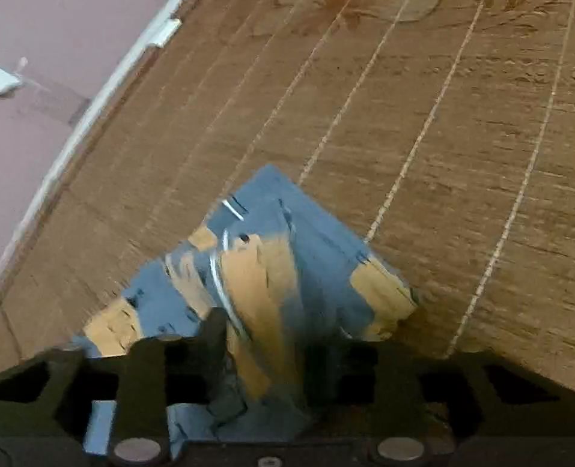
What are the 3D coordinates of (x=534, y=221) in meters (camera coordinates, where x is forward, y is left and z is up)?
(0.152, -0.094, 0.004)

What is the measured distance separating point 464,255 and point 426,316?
0.028m

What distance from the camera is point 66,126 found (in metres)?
0.523

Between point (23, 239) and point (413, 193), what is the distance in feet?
1.488

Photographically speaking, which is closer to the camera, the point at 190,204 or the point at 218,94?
the point at 190,204

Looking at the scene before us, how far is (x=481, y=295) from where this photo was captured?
0.502ft

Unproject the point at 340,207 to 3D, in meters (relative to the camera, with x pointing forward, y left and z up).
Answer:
(0.215, -0.025, 0.012)

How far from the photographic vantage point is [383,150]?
0.215 m

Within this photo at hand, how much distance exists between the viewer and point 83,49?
0.510 metres

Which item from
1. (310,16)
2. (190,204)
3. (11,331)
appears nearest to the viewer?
(190,204)

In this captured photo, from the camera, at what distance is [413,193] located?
193mm

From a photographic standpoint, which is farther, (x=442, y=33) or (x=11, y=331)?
(x=11, y=331)

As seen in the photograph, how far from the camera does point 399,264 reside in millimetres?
181

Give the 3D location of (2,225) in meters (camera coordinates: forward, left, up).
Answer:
(0.497, 0.369, 0.006)

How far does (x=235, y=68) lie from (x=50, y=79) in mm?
303

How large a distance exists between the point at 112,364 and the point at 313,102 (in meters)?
0.221

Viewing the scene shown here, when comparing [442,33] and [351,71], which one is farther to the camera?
[351,71]

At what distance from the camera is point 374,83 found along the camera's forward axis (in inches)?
9.60

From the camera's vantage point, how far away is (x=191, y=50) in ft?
1.405

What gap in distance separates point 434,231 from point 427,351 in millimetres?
50

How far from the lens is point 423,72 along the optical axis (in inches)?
8.82

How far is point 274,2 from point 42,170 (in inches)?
14.35

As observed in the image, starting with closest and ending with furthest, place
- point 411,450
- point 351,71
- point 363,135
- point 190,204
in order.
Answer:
point 411,450 → point 363,135 → point 351,71 → point 190,204
